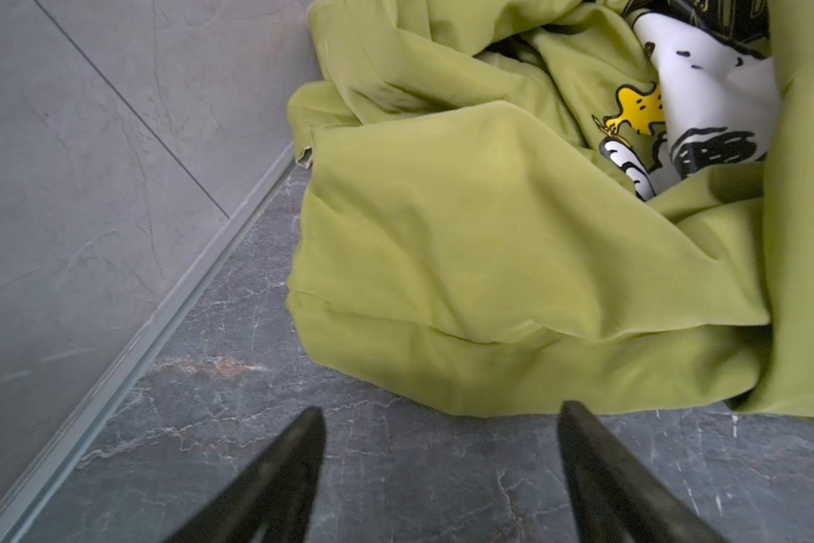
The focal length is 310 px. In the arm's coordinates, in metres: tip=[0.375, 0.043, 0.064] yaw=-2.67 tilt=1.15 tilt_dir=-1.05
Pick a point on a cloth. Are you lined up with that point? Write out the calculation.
Cloth: pixel (494, 285)
Spot straight below the gripper: (452, 458)
Gap right in the image ≈ 0.021 m
Gap up in the image ≈ 0.049 m
Image right, in the arm's axes = (cos(yaw), sin(yaw)) = (cos(-2.67), sin(-2.67)) = (-0.891, -0.454)
Image up, in the arm's axes = (-sin(yaw), cos(yaw)) = (0.454, -0.891)
Move = gap right · image right + gap up · image up = 0.021 · (-0.891, -0.454) + 0.049 · (0.454, -0.891) = (0.004, -0.053) m
New position = tip + move = (0.375, 0.043) + (0.004, -0.053) = (0.379, -0.010) m
Distance to move = √(0.004² + (-0.053)²) = 0.053 m
Lined up (within 0.02 m)? 0.053 ≥ 0.02, so no
